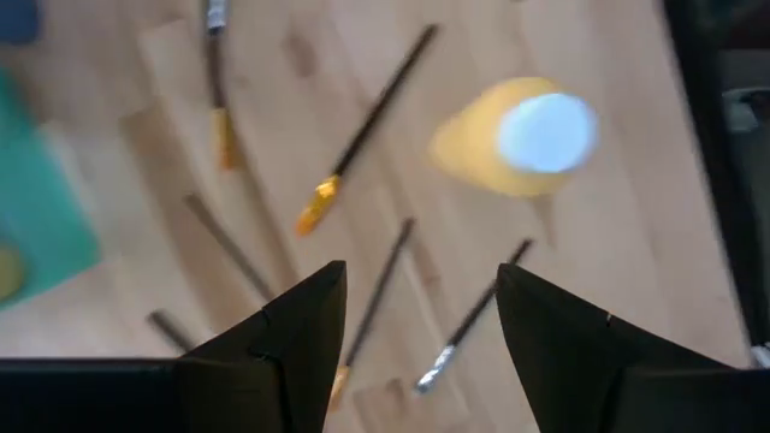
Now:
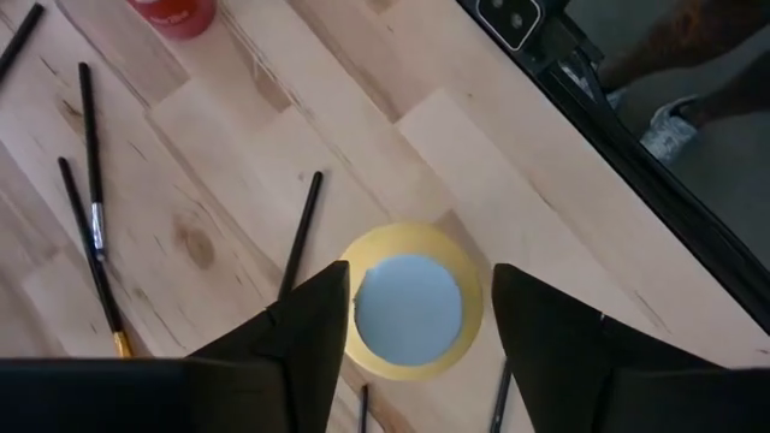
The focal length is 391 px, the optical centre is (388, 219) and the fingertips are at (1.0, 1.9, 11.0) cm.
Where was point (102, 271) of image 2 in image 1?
[216, 46]
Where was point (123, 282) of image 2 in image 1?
[233, 62]
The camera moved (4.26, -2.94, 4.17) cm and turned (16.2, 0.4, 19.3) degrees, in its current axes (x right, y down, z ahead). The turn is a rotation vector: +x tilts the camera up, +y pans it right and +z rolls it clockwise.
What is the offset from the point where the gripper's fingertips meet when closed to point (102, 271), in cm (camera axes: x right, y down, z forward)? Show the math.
Same point in image 1: (216, 46)
Lens distortion: small
Without the rotation = (216, 46) rotated by (-16.2, -0.4, -19.3) degrees = (196, 225)
Shift in x = 196 - 102 = 94 px
Pixels from centre = 196 - 388 = -192 px
Depth = (focal length * move right - pixels from centre * move ahead) / shift = (391 * 4.26 - (-192) * 4.17) / 94 = (1665.66 - (-800.64)) / 94 = 2466.3 / 94 = 26.2 cm
Right of the camera: about -19.4 cm
Down from the camera: about 3.5 cm
Offset = (right, down, depth) - fingertips = (-19.4, 3.5, 26.2) - (1.0, 1.9, 11.0) = (-20.4, 1.6, 15.2) cm
Is that point where the fingertips would close? no
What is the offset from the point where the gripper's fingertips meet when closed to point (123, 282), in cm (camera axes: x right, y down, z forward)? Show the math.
Same point in image 1: (233, 62)
Lens distortion: small
Without the rotation = (233, 62) rotated by (-16.2, -0.4, -19.3) degrees = (214, 234)
Shift in x = 214 - 123 = 91 px
Pixels from centre = 214 - 388 = -174 px
Depth = (focal length * move right - pixels from centre * move ahead) / shift = (391 * 4.26 - (-174) * 4.17) / 91 = (1665.66 - (-725.58)) / 91 = 2391.24 / 91 = 26.3 cm
Right of the camera: about -18.0 cm
Down from the camera: about 4.3 cm
Offset = (right, down, depth) - fingertips = (-18.0, 4.3, 26.3) - (1.0, 1.9, 11.0) = (-19.0, 2.4, 15.3) cm
Is that point where the fingertips would close? no
